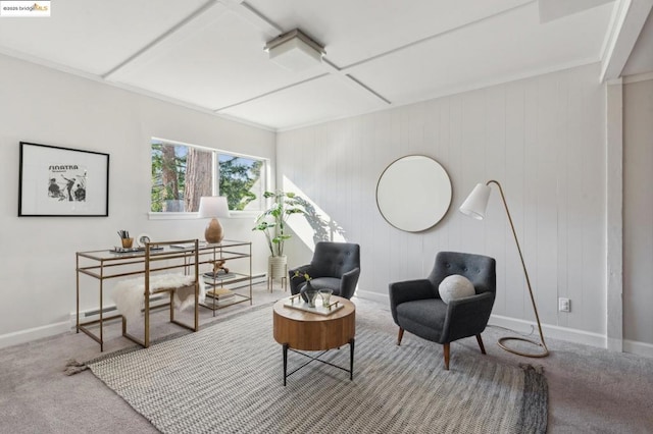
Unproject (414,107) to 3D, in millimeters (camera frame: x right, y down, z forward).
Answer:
(1083, -1346, 3836)

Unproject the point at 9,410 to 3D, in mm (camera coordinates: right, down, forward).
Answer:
(-1881, 1148, 1856)

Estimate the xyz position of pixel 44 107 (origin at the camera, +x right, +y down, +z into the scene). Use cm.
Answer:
(-262, -102, 291)

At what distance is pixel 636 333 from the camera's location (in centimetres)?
268

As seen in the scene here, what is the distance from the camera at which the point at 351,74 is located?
3191mm

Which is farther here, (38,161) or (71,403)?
(38,161)

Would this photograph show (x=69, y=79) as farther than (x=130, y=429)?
Yes

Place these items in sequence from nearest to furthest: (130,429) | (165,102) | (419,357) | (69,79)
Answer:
(130,429) → (419,357) → (69,79) → (165,102)

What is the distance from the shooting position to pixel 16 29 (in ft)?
7.84

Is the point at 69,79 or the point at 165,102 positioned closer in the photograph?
the point at 69,79

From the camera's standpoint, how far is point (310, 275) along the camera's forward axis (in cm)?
376

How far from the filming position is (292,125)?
5.03m

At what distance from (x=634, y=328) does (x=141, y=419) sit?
3.82m

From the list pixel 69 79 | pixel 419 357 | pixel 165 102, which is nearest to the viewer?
pixel 419 357

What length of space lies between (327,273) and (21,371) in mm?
2757

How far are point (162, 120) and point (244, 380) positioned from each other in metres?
3.15

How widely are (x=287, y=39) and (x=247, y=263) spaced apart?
3.29 m

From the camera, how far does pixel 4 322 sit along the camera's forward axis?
107 inches

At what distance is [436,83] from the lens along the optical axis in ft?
11.0

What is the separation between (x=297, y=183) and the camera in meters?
5.02

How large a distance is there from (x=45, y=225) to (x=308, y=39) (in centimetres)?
295

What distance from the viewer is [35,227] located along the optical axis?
288cm

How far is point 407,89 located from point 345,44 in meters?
1.22
